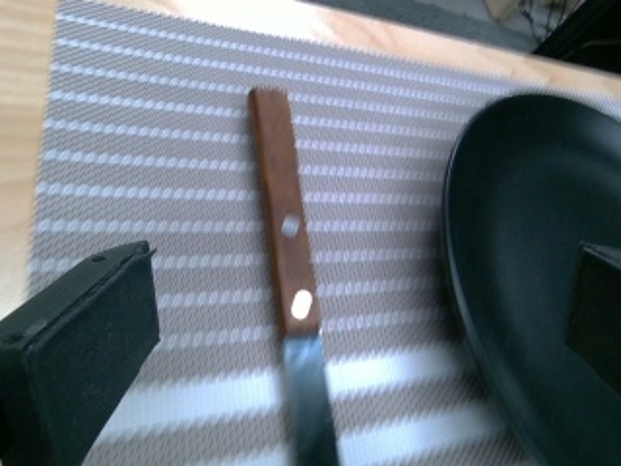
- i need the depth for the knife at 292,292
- 14.3 cm
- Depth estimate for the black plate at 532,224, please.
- 19.7 cm
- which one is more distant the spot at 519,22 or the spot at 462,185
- The spot at 519,22
